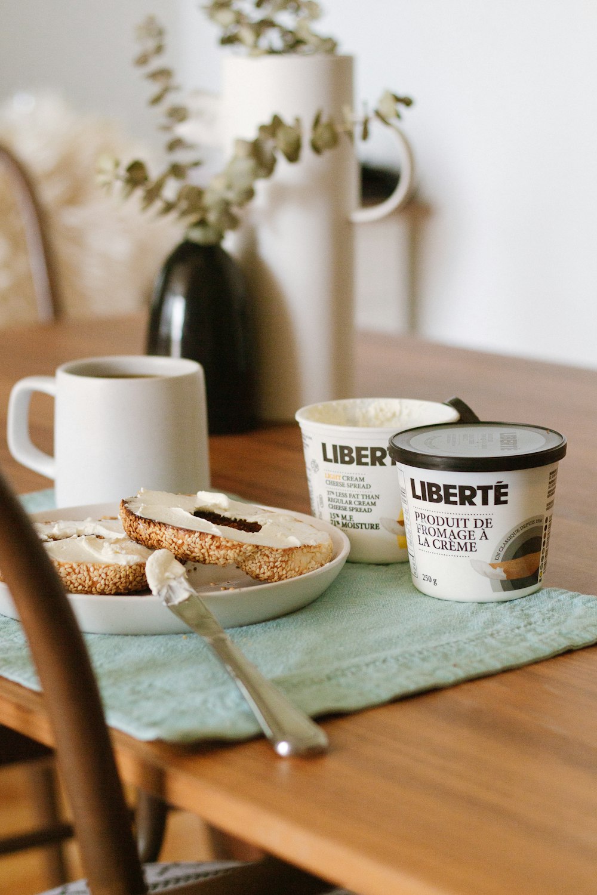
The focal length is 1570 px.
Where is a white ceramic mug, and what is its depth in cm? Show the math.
Pixel: (116, 427)
Endpoints: (7, 432), (206, 423)
Size in the image = sqrt((206 - 7)**2 + (432 - 423)**2) = 199 px
Real size ~ 12.3 cm
Depth = focal length * real size / size in the image = 1570 * 12.3 / 199 = 97.0 cm
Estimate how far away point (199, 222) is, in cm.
122.7
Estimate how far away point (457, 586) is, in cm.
83.0
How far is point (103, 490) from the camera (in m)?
0.968
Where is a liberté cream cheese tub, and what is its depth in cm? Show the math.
Pixel: (478, 506)
Endpoints: (476, 601), (478, 422)
Size in the image = sqrt((478 - 476)**2 + (601 - 422)**2) = 179 px
Real size ~ 9.4 cm
Depth = focal length * real size / size in the image = 1570 * 9.4 / 179 = 82.4 cm
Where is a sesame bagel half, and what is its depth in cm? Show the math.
Pixel: (225, 533)
Endpoints: (120, 510), (331, 556)
Size in the image = sqrt((331 - 120)**2 + (556 - 510)**2) = 216 px
Real size ~ 11.3 cm
Depth = focal length * real size / size in the image = 1570 * 11.3 / 216 = 82.1 cm
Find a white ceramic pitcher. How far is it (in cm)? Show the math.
Pixel: (299, 229)
Endpoints: (295, 57), (305, 404)
Size in the image = sqrt((305 - 295)**2 + (404 - 57)**2) = 347 px
Real size ~ 27.6 cm
Depth = focal length * real size / size in the image = 1570 * 27.6 / 347 = 124.9 cm
